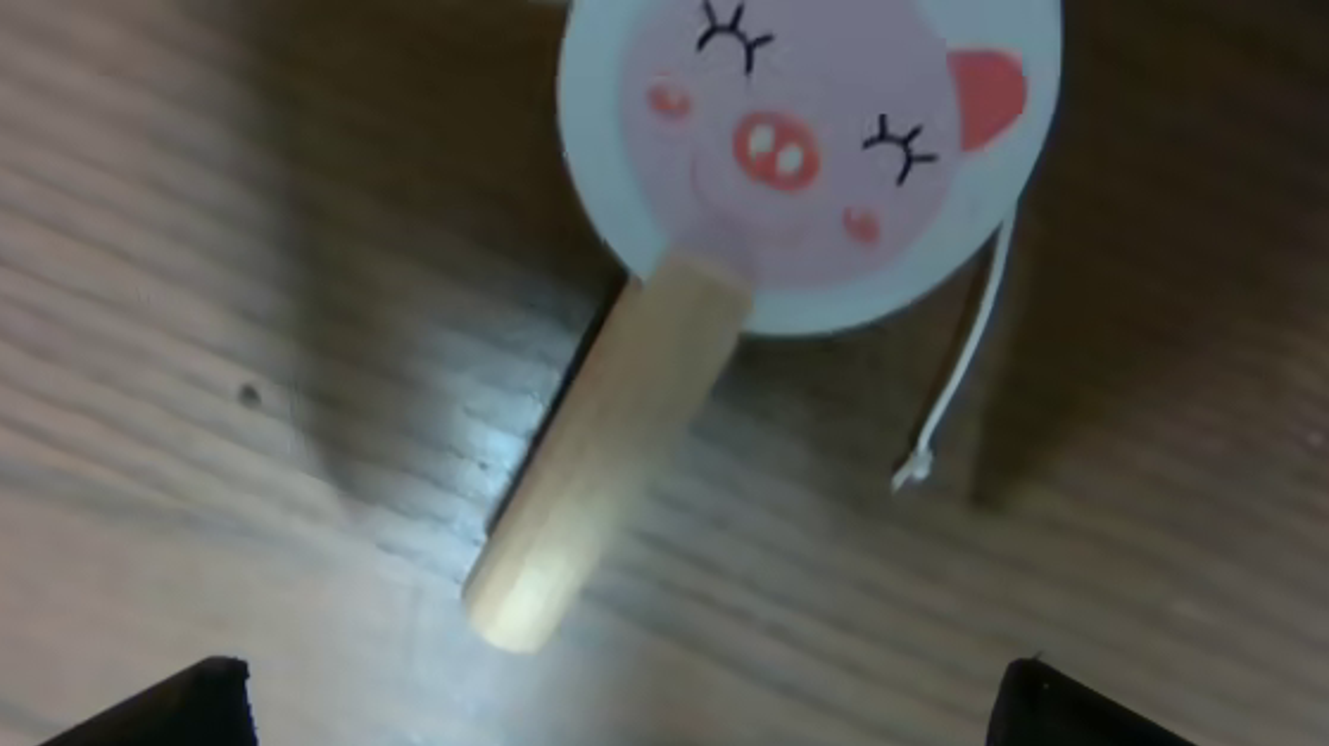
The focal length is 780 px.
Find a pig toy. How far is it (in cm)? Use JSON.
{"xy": [807, 143], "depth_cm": 7.9}
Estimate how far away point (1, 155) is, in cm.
9.6
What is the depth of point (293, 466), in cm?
11.5
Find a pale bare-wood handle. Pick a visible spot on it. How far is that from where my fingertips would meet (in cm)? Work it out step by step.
Where the fingertips would meet: pixel (602, 702), depth ~ 9.5 cm
Pale bare-wood handle: pixel (605, 452), depth ~ 9.3 cm
Forward = object depth - fingertip depth = 9.3 - 9.5 = -0.2 cm
Right of the fingertips ~ 0.0 cm
Down from the fingertips ~ -3.1 cm
Straight-line distance = sqrt(forward**2 + right**2 + down**2) = sqrt((-0.2)**2 + 0.0**2 + (-3.1)**2) = 3.1 cm
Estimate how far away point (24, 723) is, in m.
0.147
